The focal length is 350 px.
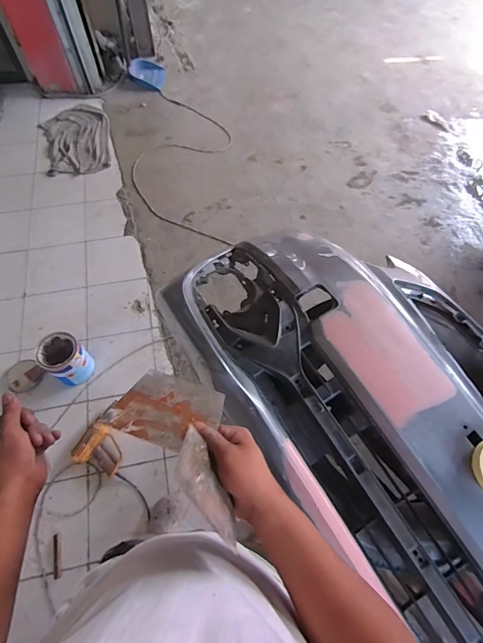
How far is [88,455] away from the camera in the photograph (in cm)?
141.0

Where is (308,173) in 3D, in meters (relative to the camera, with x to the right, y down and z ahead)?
(0.442, -0.970, 2.305)

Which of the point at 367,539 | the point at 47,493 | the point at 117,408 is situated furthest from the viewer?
the point at 47,493

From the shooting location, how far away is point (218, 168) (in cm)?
236.2

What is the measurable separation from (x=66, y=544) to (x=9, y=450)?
1186 mm

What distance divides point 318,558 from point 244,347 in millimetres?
404

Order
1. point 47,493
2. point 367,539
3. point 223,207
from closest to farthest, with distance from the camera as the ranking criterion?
point 367,539, point 47,493, point 223,207

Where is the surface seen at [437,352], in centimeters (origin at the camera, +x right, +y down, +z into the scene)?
(38.6, 6.0, 68.3)

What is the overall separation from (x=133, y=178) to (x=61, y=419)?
156.6 cm

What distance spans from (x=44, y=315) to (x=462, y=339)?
1.81 meters

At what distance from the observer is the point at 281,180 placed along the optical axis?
231.4 centimetres

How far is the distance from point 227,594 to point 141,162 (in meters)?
2.53

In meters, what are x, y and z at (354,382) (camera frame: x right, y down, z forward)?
(0.210, 0.114, 0.647)

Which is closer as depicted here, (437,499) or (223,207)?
(437,499)

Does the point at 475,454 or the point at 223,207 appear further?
the point at 223,207

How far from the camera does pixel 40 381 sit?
1645mm

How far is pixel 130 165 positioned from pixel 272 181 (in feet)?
3.11

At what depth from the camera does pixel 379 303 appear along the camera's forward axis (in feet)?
2.35

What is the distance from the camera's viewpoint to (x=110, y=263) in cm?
193.8

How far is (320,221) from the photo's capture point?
2166mm

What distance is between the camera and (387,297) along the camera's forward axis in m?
0.74

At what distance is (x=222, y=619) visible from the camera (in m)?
0.30

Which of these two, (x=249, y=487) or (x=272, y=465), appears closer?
(x=249, y=487)
